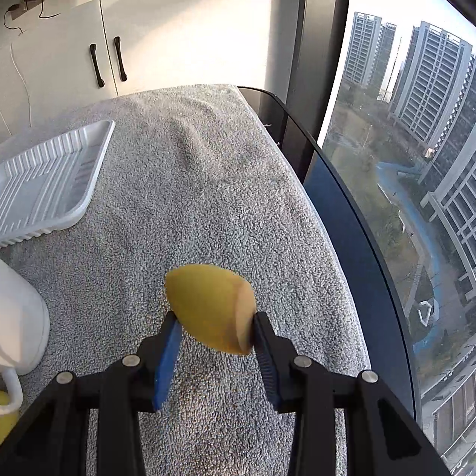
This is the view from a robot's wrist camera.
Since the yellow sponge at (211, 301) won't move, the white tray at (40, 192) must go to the right in the image to meet it.
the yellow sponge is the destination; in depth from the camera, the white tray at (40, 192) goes closer
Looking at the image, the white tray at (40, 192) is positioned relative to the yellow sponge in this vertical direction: up.
